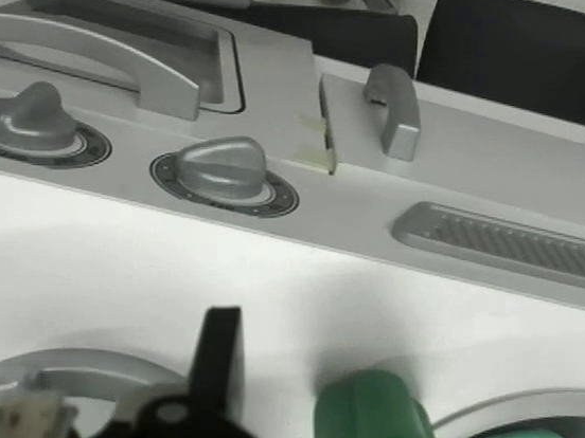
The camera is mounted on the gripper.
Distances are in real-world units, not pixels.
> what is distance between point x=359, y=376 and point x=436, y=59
roughly 47.2 cm
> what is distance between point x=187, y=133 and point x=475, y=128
roughly 21.9 cm
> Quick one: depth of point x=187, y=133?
roughly 33.7 cm
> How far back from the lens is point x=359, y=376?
roughly 27.3 cm
